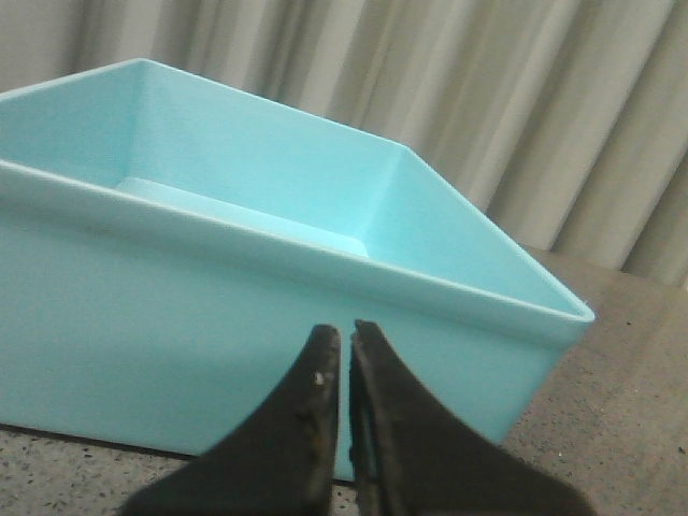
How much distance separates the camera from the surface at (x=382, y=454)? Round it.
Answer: ~0.06 metres
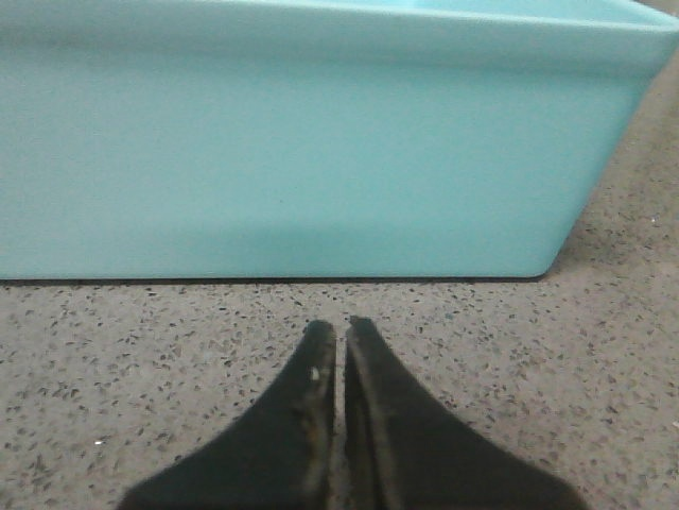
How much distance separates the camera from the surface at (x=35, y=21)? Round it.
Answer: ~0.13 metres
